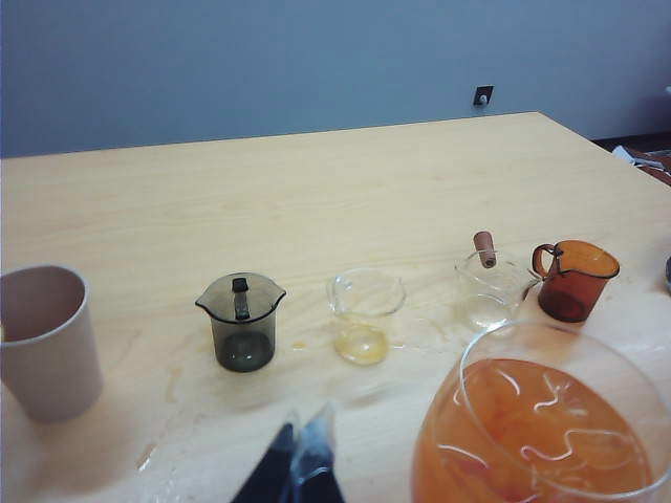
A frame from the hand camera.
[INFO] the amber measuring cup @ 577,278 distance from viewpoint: 43.8 centimeters
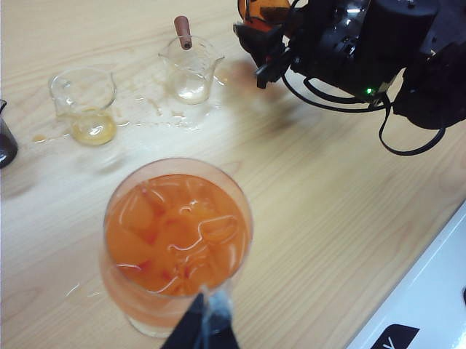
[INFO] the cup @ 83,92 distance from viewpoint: 39.6 centimeters
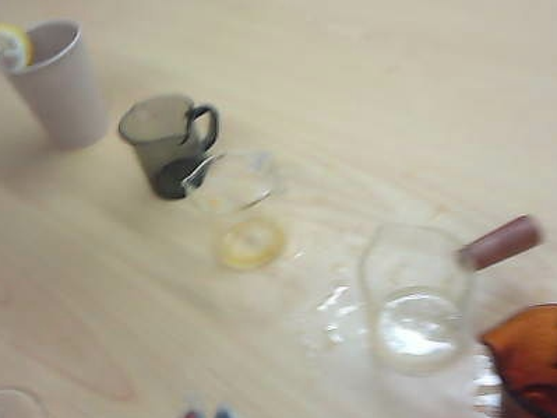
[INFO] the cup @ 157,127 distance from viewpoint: 50.1 centimeters
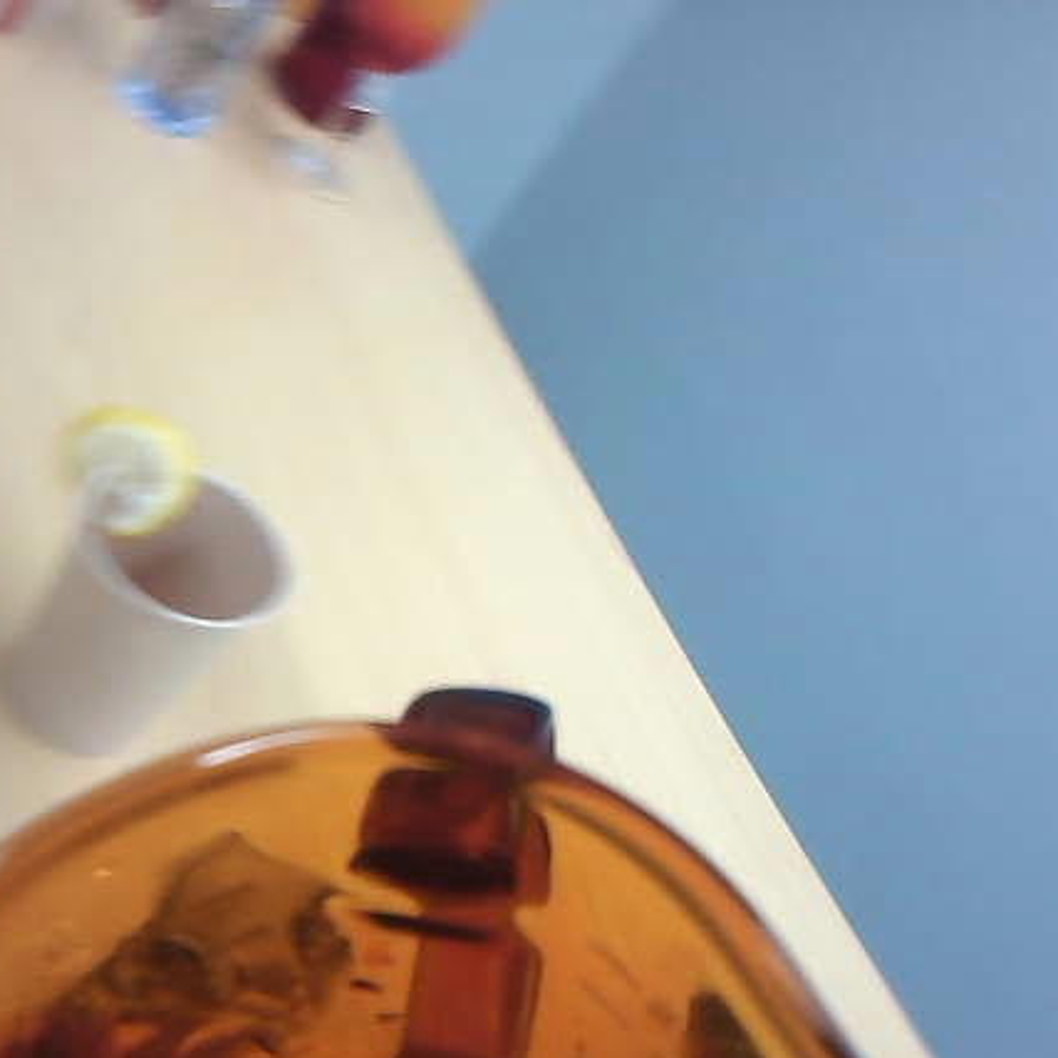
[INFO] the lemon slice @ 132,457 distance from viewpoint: 37.9 centimeters
